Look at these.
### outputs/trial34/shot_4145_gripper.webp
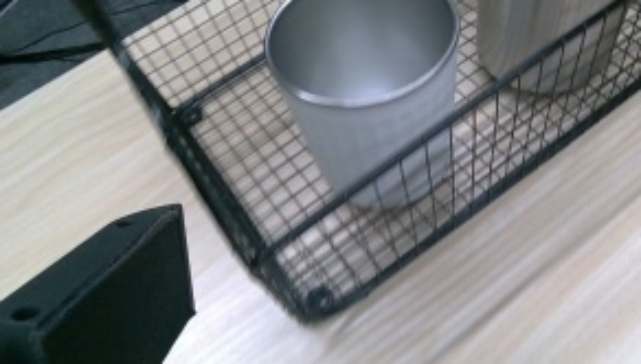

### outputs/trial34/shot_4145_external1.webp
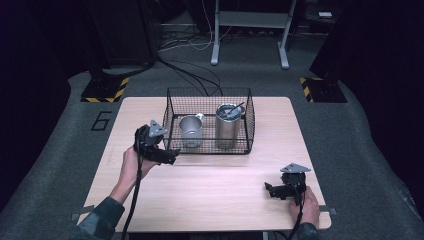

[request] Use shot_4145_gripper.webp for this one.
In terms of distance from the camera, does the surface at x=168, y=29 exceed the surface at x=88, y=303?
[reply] Yes
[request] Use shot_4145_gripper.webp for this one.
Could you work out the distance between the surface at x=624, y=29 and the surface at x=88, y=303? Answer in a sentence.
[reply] The Euclidean distance from the surface at x=624, y=29 to the surface at x=88, y=303 measures 0.365 metres.
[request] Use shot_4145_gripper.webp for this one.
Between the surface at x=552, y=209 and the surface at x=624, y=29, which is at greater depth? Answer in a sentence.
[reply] Measured from the camera, the farther of the surface at x=552, y=209 and the surface at x=624, y=29 is the surface at x=624, y=29.
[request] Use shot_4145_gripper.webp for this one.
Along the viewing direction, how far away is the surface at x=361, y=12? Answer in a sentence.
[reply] In camera coordinates, the surface at x=361, y=12 has a depth of 0.248 metres.
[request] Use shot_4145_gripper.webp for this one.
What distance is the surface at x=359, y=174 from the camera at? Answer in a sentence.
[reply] As far as I can tell, the surface at x=359, y=174 is 0.242 metres from the camera.
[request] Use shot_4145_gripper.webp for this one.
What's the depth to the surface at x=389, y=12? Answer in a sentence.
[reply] The distance from the camera to the surface at x=389, y=12 comes out to 0.244 metres.
